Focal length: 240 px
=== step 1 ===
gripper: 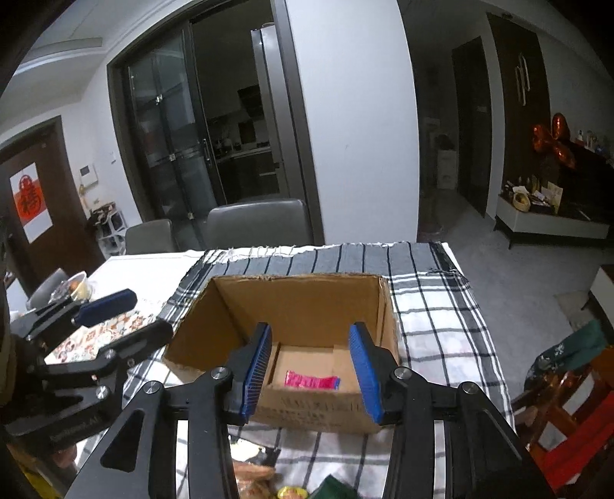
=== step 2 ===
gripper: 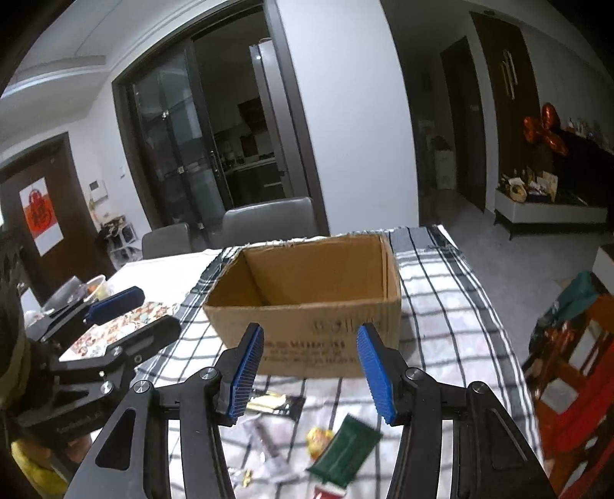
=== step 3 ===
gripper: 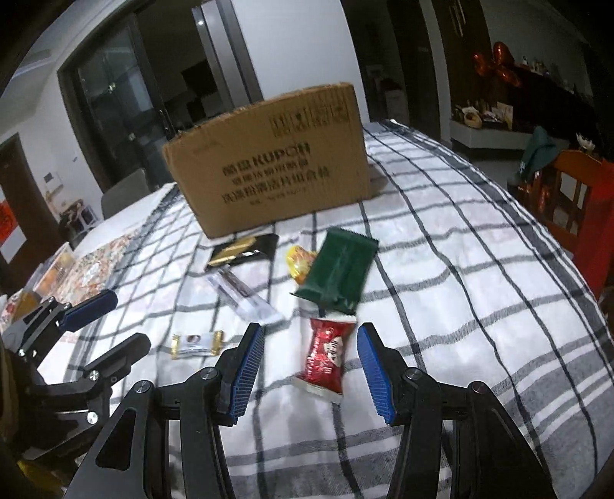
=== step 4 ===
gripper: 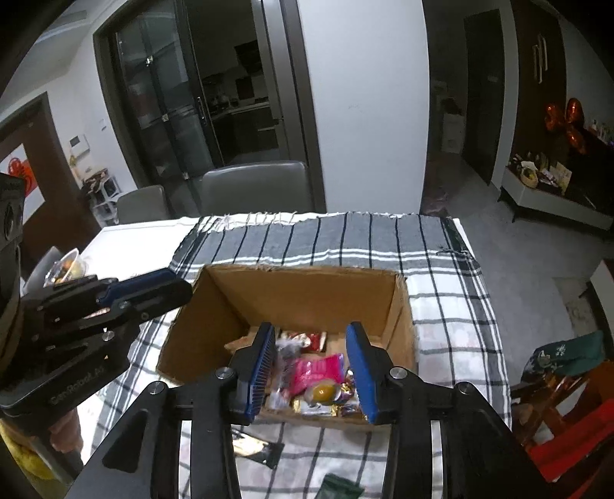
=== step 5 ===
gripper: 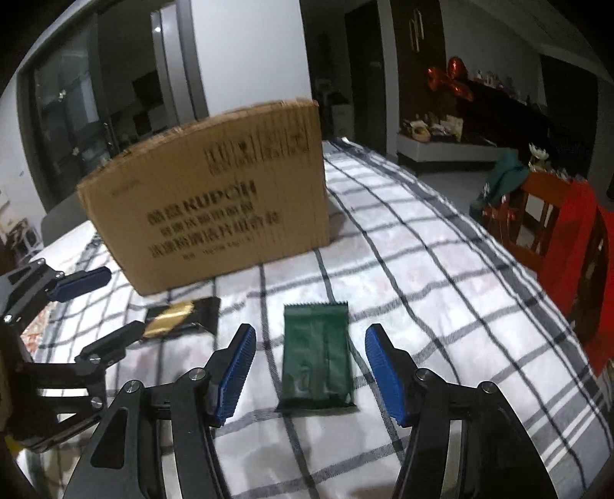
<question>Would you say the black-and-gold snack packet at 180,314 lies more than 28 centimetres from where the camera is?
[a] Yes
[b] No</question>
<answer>[b] No</answer>
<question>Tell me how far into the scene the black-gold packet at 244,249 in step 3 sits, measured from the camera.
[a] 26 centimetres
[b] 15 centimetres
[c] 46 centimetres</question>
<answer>[a] 26 centimetres</answer>
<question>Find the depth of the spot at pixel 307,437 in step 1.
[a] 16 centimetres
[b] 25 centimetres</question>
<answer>[b] 25 centimetres</answer>
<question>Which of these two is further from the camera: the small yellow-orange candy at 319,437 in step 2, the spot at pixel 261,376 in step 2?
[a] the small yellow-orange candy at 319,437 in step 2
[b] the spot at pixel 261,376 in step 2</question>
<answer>[b] the spot at pixel 261,376 in step 2</answer>
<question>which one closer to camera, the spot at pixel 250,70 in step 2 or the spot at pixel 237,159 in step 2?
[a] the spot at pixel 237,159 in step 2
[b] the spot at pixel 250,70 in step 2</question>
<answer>[b] the spot at pixel 250,70 in step 2</answer>
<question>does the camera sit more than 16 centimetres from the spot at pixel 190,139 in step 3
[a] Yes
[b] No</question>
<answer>[a] Yes</answer>
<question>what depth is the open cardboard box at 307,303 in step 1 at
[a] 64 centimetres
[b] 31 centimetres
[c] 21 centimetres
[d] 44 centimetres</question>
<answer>[b] 31 centimetres</answer>
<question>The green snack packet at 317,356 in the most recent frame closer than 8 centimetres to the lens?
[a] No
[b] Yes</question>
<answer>[a] No</answer>
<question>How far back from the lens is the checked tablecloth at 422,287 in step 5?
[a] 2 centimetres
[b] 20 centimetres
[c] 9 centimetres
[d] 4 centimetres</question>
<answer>[b] 20 centimetres</answer>
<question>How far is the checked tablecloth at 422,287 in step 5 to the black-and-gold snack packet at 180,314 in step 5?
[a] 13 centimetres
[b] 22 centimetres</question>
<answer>[b] 22 centimetres</answer>
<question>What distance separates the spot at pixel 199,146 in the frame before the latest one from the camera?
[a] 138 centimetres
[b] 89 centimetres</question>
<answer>[a] 138 centimetres</answer>
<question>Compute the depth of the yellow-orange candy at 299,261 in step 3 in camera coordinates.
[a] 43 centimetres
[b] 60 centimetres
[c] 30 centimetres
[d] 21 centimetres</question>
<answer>[d] 21 centimetres</answer>
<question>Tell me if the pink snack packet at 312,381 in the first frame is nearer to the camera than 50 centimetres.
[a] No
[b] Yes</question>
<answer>[b] Yes</answer>
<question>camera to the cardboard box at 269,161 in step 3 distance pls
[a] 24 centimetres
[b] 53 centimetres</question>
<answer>[a] 24 centimetres</answer>
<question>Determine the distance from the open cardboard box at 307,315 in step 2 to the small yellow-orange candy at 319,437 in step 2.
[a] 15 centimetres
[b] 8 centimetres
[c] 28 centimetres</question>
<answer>[a] 15 centimetres</answer>
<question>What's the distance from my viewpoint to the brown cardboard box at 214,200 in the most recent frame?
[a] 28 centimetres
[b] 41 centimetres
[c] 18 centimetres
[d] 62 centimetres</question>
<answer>[c] 18 centimetres</answer>
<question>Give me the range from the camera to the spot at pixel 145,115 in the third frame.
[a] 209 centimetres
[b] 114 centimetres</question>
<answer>[b] 114 centimetres</answer>
